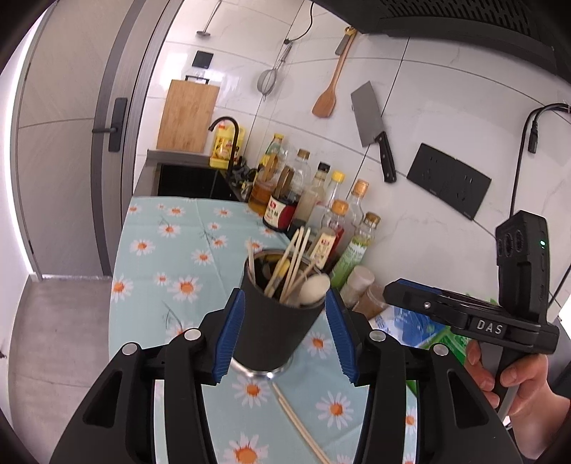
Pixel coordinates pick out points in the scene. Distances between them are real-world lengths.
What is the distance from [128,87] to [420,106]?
1170mm

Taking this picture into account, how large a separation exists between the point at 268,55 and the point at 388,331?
4.168 feet

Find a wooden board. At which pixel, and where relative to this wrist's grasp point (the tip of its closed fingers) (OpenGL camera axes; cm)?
[187,114], offset (-48.1, 63.7, -74.0)

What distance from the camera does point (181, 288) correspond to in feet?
1.213

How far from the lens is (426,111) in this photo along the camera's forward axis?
349mm

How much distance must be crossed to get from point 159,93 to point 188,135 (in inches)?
11.22

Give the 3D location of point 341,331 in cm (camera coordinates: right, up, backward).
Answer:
(2.4, -4.0, -8.7)

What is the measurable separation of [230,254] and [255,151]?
705mm

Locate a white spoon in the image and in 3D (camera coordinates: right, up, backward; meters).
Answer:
(314,289), at (0.033, -0.060, -0.253)

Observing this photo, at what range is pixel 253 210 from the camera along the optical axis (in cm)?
76.2

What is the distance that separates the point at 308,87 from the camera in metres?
0.684

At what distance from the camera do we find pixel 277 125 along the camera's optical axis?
86.7 centimetres

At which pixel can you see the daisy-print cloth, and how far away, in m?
(186, 257), 0.446 m

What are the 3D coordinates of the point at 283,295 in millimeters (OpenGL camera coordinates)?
(-5, -75, -287)

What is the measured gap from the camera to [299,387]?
28.3 cm

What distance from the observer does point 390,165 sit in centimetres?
42.9

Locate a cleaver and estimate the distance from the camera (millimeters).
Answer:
(371, 125), 465 millimeters

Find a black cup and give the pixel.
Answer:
[275, 321]

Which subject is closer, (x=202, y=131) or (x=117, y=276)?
(x=117, y=276)

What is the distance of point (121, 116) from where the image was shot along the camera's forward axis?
714 mm

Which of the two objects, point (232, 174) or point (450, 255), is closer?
point (450, 255)

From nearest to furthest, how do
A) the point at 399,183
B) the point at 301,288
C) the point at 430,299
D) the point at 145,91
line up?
the point at 430,299 < the point at 301,288 < the point at 399,183 < the point at 145,91
